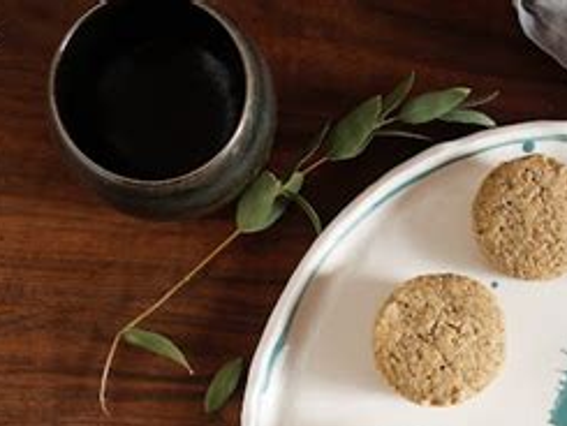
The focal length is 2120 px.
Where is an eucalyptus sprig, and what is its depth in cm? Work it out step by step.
Location: (288, 195)
Opposite edges: (98, 399), (468, 89)
Size in the image = sqrt((468 - 98)^2 + (399 - 89)^2) = 483 px
Actual size: about 20.2 cm
Distance from the camera = focal length * actual size / size in the image = 2120 * 20.2 / 483 = 88.7 cm
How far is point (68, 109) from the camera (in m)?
0.86
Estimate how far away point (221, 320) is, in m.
0.91
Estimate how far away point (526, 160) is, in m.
0.88
